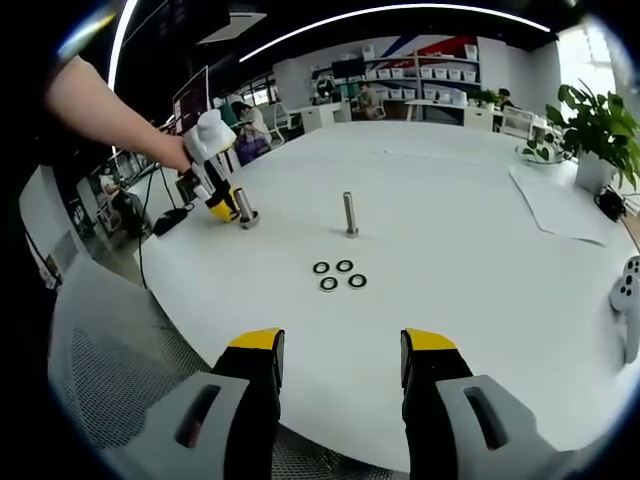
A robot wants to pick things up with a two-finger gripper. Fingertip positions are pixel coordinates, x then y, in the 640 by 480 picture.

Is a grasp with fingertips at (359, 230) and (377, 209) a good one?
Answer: No

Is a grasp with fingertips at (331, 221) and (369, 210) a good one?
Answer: Yes

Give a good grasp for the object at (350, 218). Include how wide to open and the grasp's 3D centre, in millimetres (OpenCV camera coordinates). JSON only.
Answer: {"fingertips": [[334, 217], [366, 213]], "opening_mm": 41, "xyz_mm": [20, -30, 264]}

